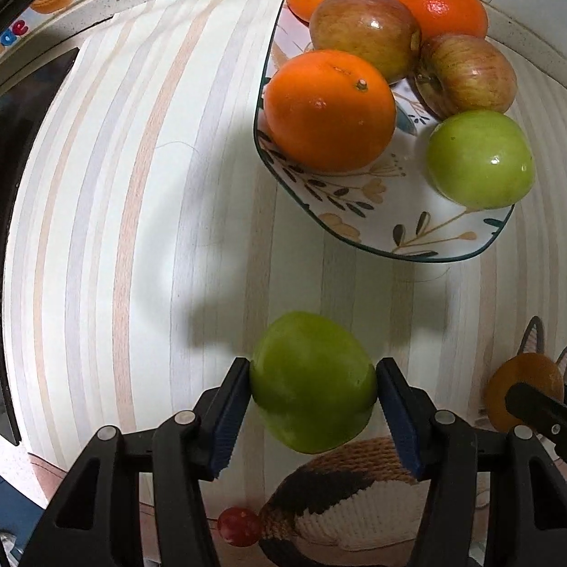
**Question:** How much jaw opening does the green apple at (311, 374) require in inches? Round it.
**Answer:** 2

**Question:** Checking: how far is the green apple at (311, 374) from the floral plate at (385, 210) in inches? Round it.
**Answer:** 4

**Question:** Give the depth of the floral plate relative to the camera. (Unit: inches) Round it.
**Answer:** 5

